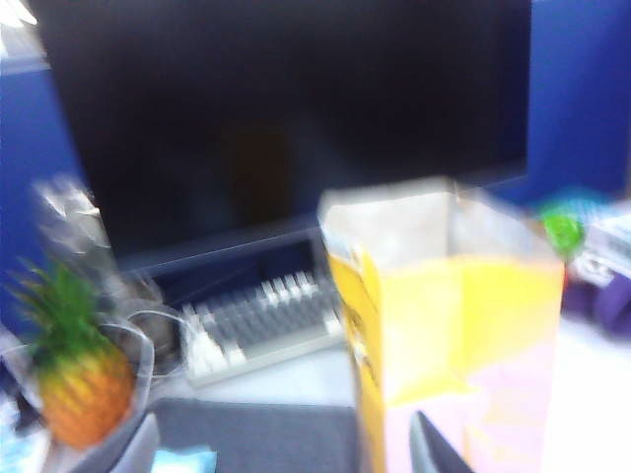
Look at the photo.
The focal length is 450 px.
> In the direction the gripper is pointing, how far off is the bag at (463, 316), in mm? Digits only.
127
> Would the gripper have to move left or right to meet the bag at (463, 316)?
right
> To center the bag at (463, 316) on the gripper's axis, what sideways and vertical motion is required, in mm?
right 84 and down 75
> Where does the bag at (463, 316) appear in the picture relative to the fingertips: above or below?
above
